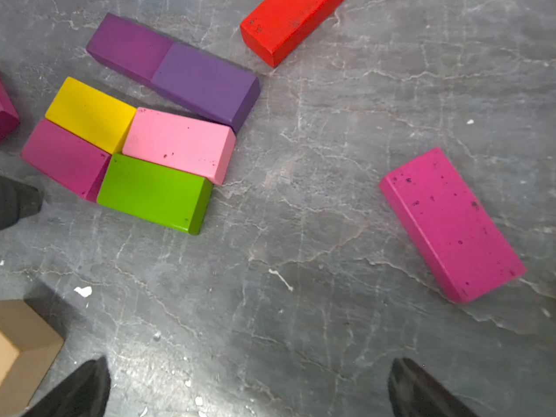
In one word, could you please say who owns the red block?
Unknown
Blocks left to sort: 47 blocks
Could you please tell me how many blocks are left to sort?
There are 47 blocks left to sort.
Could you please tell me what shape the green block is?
A rectangular block
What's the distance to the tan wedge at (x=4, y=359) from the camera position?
0.130 metres
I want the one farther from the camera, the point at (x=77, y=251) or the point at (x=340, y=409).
the point at (x=77, y=251)
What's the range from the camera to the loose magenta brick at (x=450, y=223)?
0.138 metres
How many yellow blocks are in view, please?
There is one yellow block in view.
